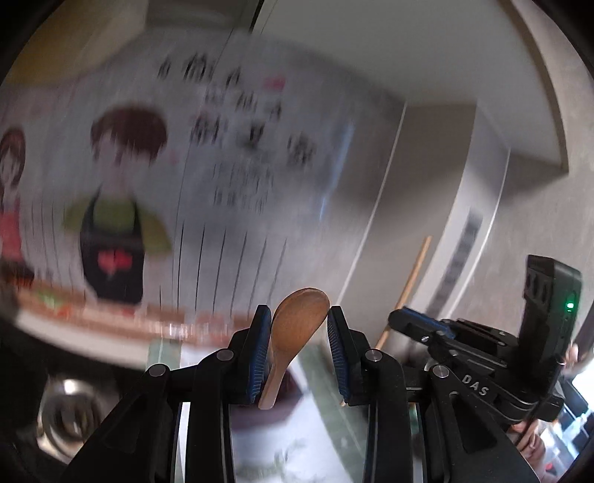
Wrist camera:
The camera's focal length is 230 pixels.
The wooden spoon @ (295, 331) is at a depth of 11.8cm.
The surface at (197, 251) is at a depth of 40.6cm.
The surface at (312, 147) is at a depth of 39.5cm.
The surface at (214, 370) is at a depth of 6.4cm.
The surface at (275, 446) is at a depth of 31.5cm.
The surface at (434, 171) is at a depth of 34.6cm.
